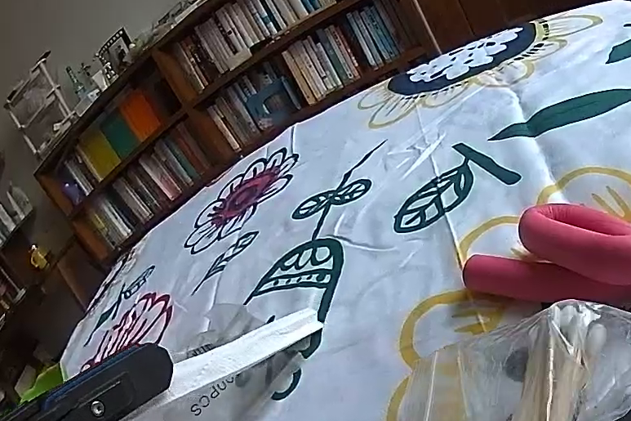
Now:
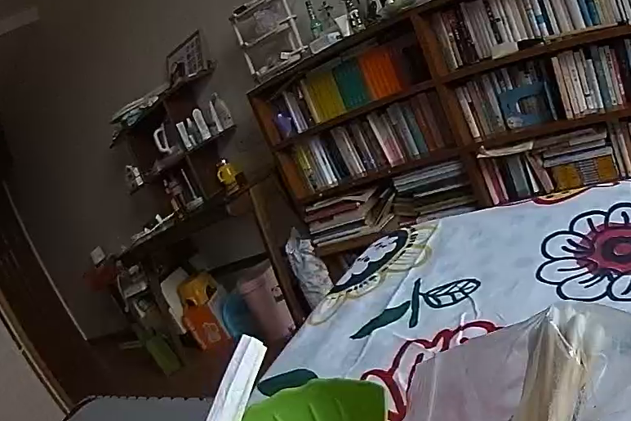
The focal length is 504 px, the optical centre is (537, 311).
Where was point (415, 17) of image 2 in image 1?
[157, 53]
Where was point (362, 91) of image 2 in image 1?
[129, 137]
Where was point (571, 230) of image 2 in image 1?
[218, 198]
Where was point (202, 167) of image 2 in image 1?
[17, 259]
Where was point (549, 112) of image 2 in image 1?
[292, 104]
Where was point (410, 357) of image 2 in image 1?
[106, 341]
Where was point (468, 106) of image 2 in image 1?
[221, 122]
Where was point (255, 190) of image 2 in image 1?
[62, 263]
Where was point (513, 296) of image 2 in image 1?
[166, 267]
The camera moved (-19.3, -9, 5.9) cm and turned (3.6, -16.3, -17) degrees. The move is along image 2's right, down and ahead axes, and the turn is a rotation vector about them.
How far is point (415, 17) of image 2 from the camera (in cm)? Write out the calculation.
Same point in image 1: (157, 53)
Lens distortion: too large to triangulate
Depth ≈ 136.6 cm
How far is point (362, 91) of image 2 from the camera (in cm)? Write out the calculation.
Same point in image 1: (129, 137)
Lens distortion: too large to triangulate
Depth ≈ 163.0 cm
